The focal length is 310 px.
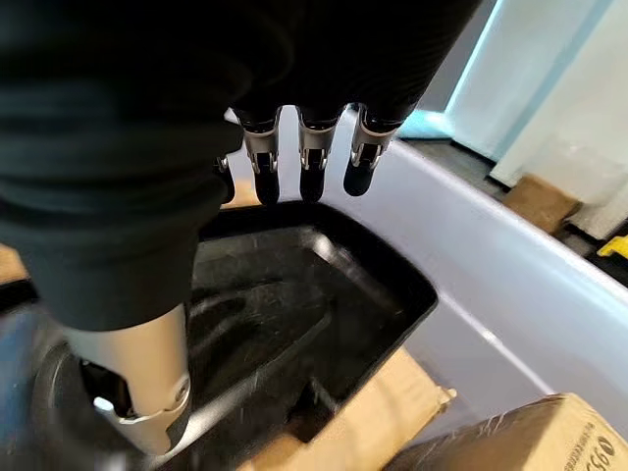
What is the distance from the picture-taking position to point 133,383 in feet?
0.23

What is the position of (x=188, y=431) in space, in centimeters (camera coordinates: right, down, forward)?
(-5.1, 8.4, 14.5)

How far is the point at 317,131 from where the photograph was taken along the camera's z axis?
141 mm

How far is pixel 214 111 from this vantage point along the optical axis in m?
0.05

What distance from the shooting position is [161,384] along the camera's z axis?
7.4 cm

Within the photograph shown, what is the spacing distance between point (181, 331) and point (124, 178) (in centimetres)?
3.9

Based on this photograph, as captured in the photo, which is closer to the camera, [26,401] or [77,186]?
[77,186]

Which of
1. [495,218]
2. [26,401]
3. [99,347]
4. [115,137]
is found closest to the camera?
[115,137]

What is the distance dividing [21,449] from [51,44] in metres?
0.15

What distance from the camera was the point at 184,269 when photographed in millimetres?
65

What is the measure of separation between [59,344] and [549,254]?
1.042ft

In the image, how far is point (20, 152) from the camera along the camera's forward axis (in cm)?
4.2

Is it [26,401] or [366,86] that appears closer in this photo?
[366,86]

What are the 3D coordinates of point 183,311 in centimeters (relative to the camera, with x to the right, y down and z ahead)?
(-2.6, 1.4, 7.1)

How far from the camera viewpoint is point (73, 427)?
0.13 m

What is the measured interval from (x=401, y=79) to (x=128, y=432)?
11.2cm

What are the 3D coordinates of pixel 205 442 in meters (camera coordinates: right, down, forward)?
(-0.044, 0.089, 0.145)

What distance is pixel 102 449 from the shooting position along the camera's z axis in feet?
0.43

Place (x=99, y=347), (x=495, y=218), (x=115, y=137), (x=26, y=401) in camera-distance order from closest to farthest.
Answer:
(x=115, y=137) → (x=99, y=347) → (x=26, y=401) → (x=495, y=218)

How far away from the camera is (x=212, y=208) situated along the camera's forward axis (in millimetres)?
62

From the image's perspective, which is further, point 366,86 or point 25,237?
point 366,86

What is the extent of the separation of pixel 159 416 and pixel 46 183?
2.43 inches

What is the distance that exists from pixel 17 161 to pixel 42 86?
11 mm
